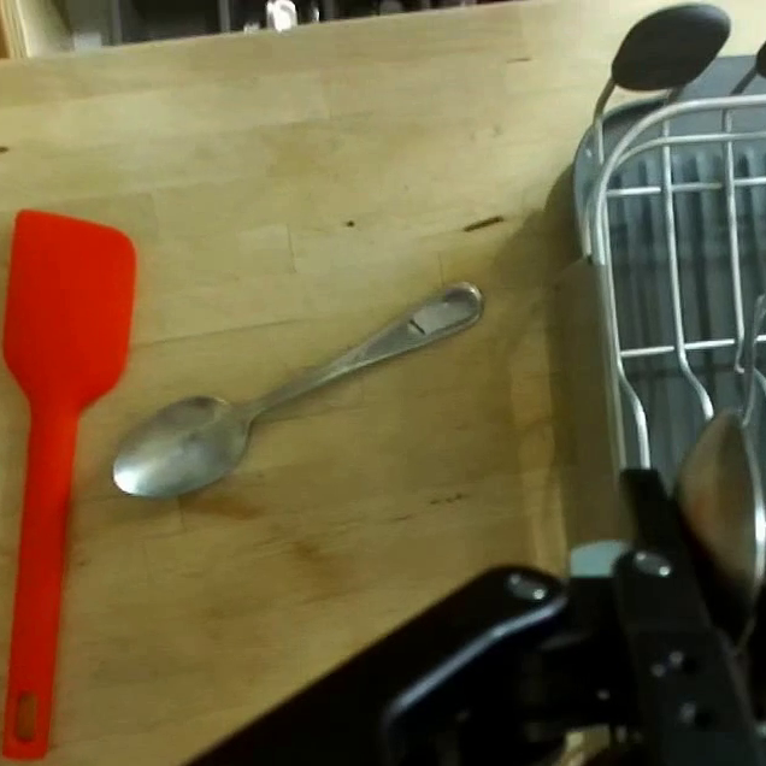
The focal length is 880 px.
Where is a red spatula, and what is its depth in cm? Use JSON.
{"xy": [72, 254], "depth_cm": 41.5}
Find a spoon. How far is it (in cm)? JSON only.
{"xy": [184, 449], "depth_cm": 41.4}
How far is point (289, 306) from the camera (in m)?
0.44
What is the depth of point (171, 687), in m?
0.44
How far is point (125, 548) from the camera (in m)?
0.43
